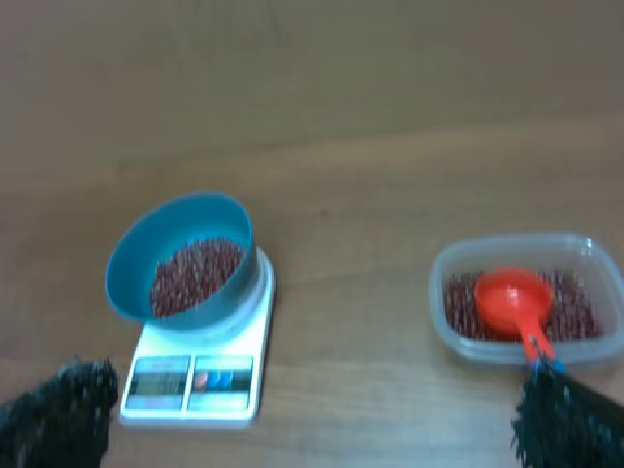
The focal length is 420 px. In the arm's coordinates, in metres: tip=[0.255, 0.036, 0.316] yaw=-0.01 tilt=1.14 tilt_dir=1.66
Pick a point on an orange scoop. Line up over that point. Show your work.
Orange scoop: at (512, 293)
Spot straight below the gripper: below the image
Gap right in the image ≈ 0.123 m
Gap up in the image ≈ 0.178 m
Image right, in the arm's axes = (cos(yaw), sin(yaw)) = (cos(-0.01), sin(-0.01)) = (1.000, -0.010)
Image up, in the arm's axes = (-sin(yaw), cos(yaw)) = (0.010, 1.000)
Move = gap right × image right + gap up × image up = 0.123 × (1.000, -0.010) + 0.178 × (0.010, 1.000) = (0.125, 0.177) m
New position = tip + move = (0.255, 0.036) + (0.125, 0.177) = (0.380, 0.213) m
Distance to move = √(0.125² + 0.177²) = 0.217 m
Lined up already (within 0.02 m)? 0.217 ≥ 0.02, so no
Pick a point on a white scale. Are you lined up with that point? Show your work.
White scale: at (191, 389)
Spot straight below the gripper: below the image
Gap right in the image ≈ -0.206 m
Gap up in the image ≈ 0.122 m
Image right, in the arm's axes = (cos(yaw), sin(yaw)) = (cos(-0.01), sin(-0.01)) = (1.000, -0.010)
Image up, in the arm's axes = (-sin(yaw), cos(yaw)) = (0.010, 1.000)
Move = gap right × image right + gap up × image up = -0.206 × (1.000, -0.010) + 0.122 × (0.010, 1.000) = (-0.205, 0.124) m
New position = tip + move = (0.255, 0.036) + (-0.205, 0.124) = (0.050, 0.160) m
Distance to move = √((-0.205)² + 0.124²) = 0.240 m
Lined up (within 0.02 m)? 0.240 ≥ 0.02, so no
